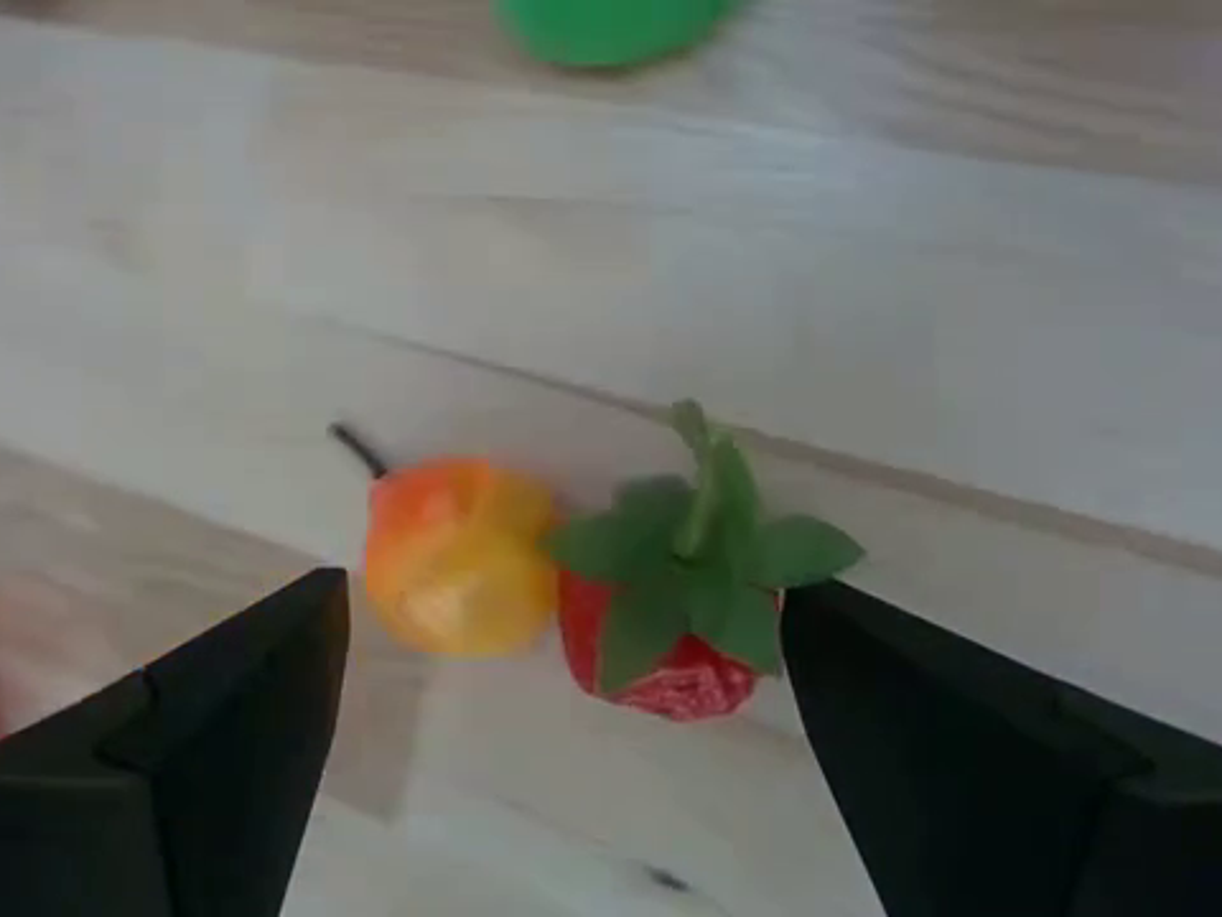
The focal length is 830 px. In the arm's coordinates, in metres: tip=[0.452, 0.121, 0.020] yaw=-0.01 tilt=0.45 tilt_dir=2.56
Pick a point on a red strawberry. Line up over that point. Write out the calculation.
Red strawberry: pixel (675, 625)
Going straight down, the gripper lands at: (597, 577)
Gap right in the picture ≈ 0.012 m
Gap up in the picture ≈ -0.006 m
Picture right, in the arm's axes = (cos(yaw), sin(yaw)) = (cos(-0.01), sin(-0.01)) = (1.000, -0.010)
Picture up, in the arm's axes = (-sin(yaw), cos(yaw)) = (0.010, 1.000)
Move = gap right · picture right + gap up · picture up = 0.012 · (1.000, -0.010) + (-0.006) · (0.010, 1.000) = (0.012, -0.006) m
New position = tip + move = (0.452, 0.121) + (0.012, -0.006) = (0.464, 0.115) m
Distance to move = √(0.012² + (-0.006)²) = 0.013 m
Already lined up (within 0.02 m)? 0.013 < 0.02, so yes
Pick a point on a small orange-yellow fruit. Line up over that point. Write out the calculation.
Small orange-yellow fruit: pixel (459, 554)
Going straight down, the gripper lands at: (597, 577)
Gap right in the picture ≈ -0.020 m
Gap up in the picture ≈ 0.003 m
Picture right, in the arm's axes = (cos(yaw), sin(yaw)) = (cos(-0.01), sin(-0.01)) = (1.000, -0.010)
Picture up, in the arm's axes = (-sin(yaw), cos(yaw)) = (0.010, 1.000)
Move = gap right · picture right + gap up · picture up = -0.020 · (1.000, -0.010) + 0.003 · (0.010, 1.000) = (-0.020, 0.003) m
New position = tip + move = (0.452, 0.121) + (-0.020, 0.003) = (0.432, 0.124) m
Distance to move = √((-0.020)² + 0.003²) = 0.02022 m
Already lined up (within 0.02 m)? 0.02022 ≥ 0.02, so no
